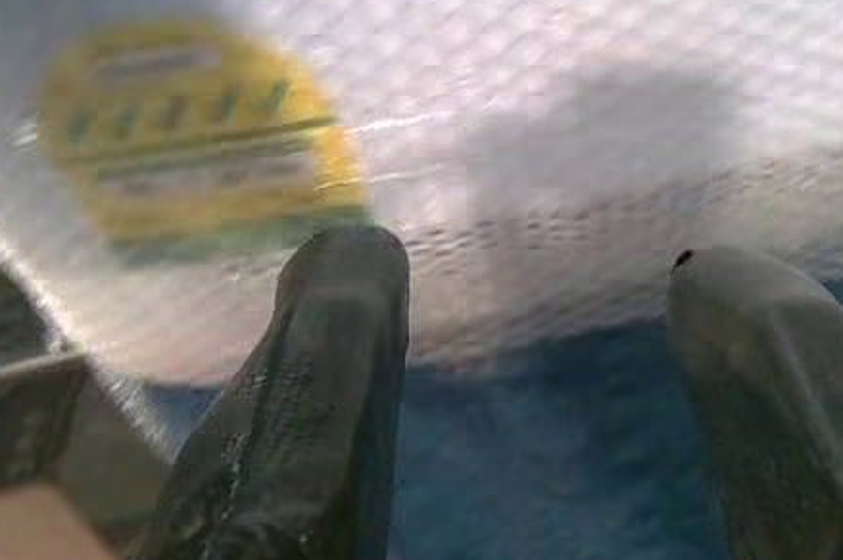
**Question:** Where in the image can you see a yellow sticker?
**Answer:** (x=198, y=131)

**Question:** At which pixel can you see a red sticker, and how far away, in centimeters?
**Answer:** red sticker not found

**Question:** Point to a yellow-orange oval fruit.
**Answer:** not visible

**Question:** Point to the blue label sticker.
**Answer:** not in frame

